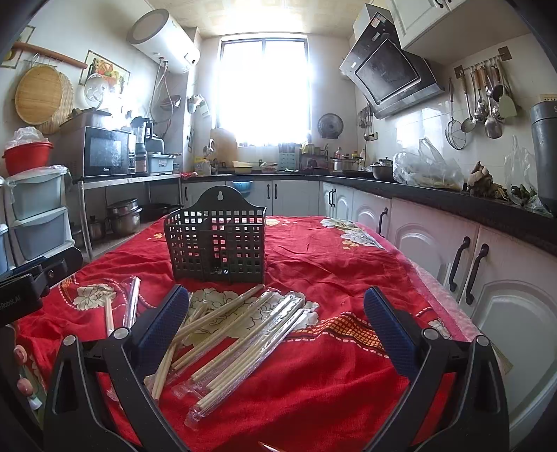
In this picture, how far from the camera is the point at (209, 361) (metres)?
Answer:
0.187
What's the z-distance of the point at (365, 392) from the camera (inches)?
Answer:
5.3
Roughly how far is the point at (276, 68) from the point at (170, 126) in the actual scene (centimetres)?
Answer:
147.2
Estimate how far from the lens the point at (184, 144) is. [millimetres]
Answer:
2011
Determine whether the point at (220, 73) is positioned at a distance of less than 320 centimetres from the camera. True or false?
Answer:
True
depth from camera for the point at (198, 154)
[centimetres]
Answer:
224.9
